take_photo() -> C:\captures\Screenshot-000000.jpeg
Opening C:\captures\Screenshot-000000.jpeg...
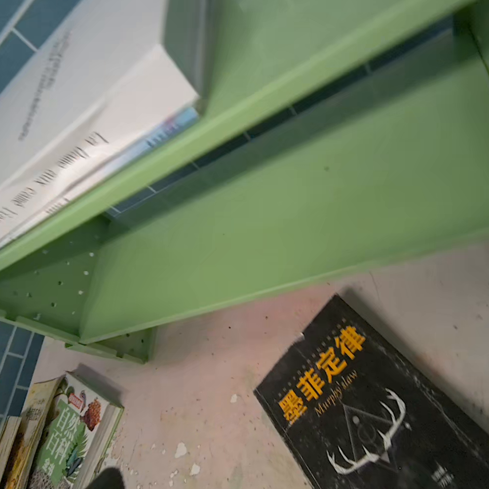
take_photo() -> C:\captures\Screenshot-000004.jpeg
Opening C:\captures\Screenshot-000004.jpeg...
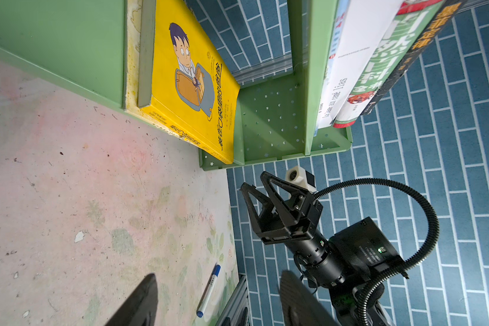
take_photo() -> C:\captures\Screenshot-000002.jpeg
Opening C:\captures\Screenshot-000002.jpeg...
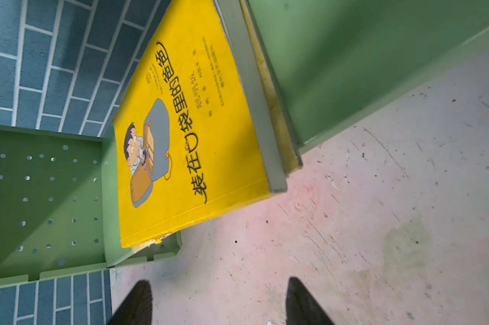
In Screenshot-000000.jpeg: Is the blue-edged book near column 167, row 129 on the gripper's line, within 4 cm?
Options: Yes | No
No
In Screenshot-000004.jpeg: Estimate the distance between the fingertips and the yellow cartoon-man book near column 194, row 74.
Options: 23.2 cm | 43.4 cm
23.2 cm
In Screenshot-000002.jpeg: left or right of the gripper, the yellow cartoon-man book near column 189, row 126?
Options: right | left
left
